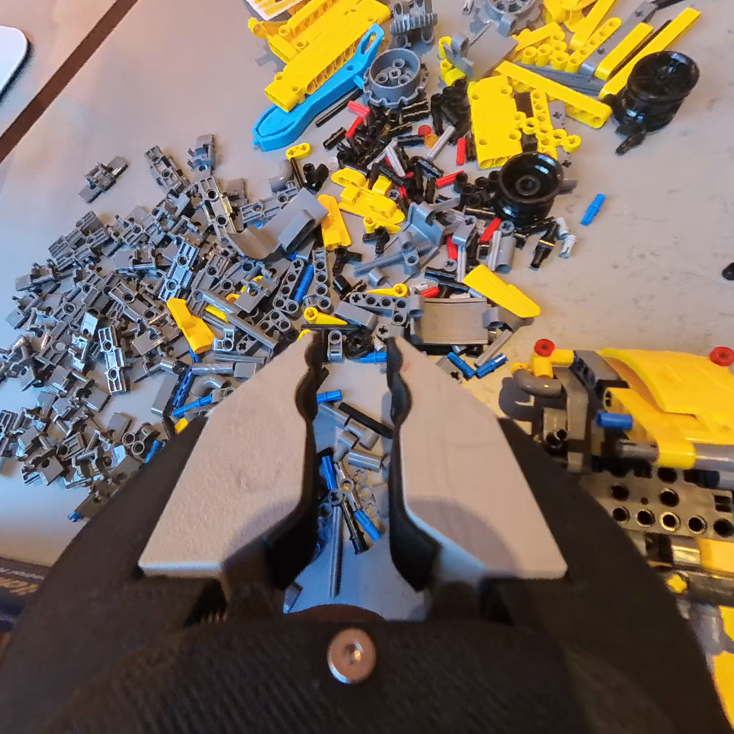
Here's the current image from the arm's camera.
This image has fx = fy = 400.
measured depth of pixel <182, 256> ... 22.7cm
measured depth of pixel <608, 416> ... 12.1cm
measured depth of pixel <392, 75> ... 24.9cm
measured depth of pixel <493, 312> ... 19.1cm
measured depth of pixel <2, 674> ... 4.9cm
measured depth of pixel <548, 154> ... 20.5cm
